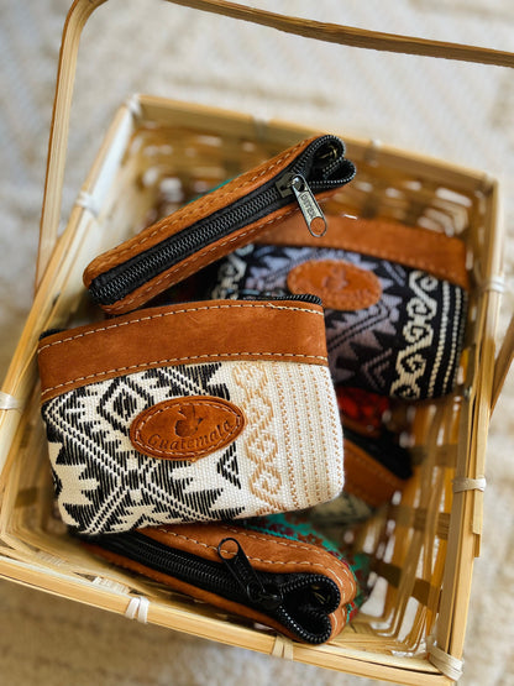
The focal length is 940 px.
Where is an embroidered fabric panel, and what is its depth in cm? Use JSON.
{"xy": [205, 481], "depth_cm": 38.0}
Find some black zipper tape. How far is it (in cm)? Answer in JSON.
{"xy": [230, 219], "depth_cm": 37.5}
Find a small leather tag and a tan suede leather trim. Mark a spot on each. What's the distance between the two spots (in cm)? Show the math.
Small leather tag: pixel (187, 428), depth ≈ 37.7 cm
Tan suede leather trim: pixel (182, 340), depth ≈ 38.1 cm
Difference in the image plane ≈ 3.5 cm
Depth difference = 38.1 - 37.7 = 0.4 cm
Straight-line distance = √(difference in the image plane² + depth difference²) = √(3.5² + 0.4²) = 3.5 cm
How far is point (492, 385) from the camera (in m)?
0.408
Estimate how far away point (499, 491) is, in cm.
49.5
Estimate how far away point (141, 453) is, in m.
0.380
